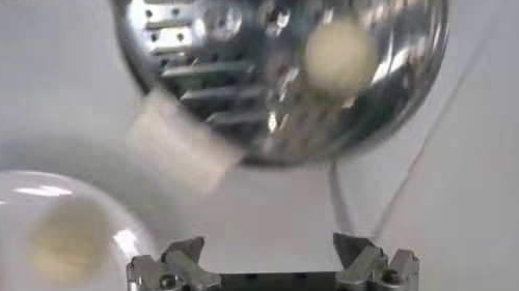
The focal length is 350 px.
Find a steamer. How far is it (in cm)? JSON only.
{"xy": [239, 78], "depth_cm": 32.4}
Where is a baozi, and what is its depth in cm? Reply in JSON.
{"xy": [340, 50], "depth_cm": 31.4}
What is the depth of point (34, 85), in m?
0.409
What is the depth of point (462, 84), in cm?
57.6
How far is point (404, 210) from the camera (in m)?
0.549
